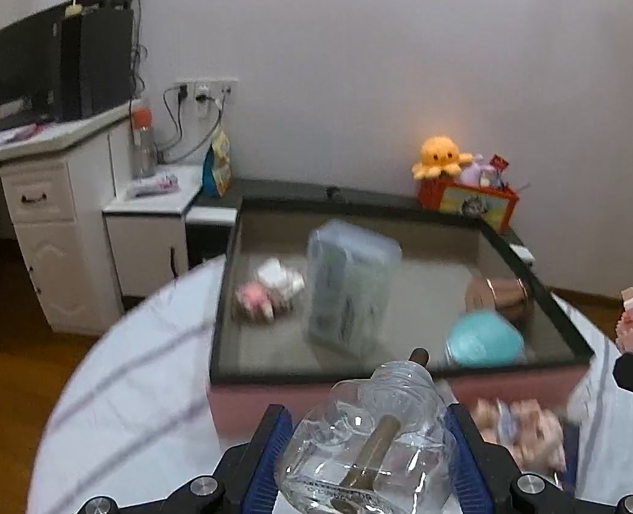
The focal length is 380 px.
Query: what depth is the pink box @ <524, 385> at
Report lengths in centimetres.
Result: 22 cm.
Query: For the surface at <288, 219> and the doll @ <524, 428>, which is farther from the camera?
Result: The surface at <288, 219>.
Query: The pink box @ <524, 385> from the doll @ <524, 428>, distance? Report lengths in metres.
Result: 0.03 m.
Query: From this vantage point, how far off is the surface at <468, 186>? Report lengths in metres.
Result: 1.20 m.
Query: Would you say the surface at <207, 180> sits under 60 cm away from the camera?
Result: No.
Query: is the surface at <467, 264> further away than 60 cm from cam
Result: No.
